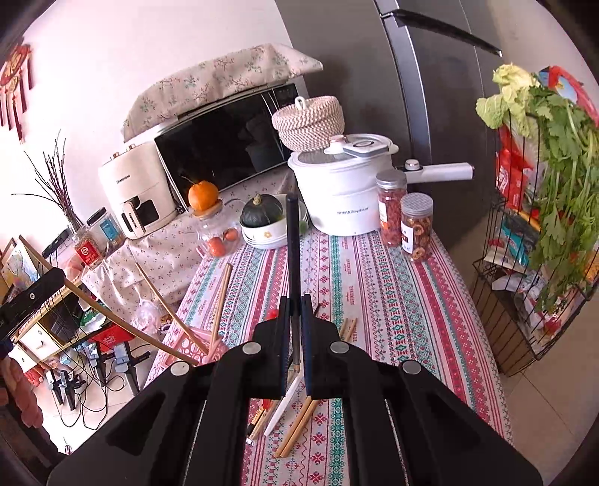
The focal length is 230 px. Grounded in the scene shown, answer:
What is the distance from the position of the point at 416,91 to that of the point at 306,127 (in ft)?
1.00

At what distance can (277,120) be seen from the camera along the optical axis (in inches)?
18.02

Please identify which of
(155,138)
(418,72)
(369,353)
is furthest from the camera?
(155,138)

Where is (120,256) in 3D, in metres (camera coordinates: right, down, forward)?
(-0.611, 0.031, 0.638)

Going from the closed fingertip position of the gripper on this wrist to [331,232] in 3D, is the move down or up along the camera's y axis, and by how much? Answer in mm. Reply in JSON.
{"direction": "up", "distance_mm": 70}

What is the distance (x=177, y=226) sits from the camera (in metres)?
0.69

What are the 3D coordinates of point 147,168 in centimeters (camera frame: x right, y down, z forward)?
(-47.4, -25.4, 59.9)

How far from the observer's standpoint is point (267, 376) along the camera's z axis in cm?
6.9

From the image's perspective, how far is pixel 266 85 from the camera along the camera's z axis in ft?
1.81

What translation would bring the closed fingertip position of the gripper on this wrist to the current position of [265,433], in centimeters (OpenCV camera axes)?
(-4.1, 21.2, 10.2)

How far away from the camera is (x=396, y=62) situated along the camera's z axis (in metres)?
0.40

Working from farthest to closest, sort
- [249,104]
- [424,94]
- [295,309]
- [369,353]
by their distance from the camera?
[249,104]
[424,94]
[369,353]
[295,309]

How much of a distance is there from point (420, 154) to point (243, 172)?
0.52 meters

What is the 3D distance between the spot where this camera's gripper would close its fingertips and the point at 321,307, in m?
0.27

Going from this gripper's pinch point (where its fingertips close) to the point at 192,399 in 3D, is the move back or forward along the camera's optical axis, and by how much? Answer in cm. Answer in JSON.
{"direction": "back", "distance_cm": 7.2}

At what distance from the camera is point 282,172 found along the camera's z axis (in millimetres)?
745

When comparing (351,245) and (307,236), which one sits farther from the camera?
(307,236)

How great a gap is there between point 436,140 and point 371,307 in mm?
468

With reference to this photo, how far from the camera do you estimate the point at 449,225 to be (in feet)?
2.19

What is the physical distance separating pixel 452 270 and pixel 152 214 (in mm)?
827

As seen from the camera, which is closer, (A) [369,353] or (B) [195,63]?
(A) [369,353]

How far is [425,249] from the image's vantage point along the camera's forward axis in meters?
0.38

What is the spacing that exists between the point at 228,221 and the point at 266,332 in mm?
530

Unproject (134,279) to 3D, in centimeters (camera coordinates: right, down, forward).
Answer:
(-56.9, 11.3, 66.5)

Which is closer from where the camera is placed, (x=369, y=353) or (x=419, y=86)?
(x=369, y=353)

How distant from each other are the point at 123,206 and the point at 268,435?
68.9cm

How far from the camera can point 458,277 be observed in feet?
1.10
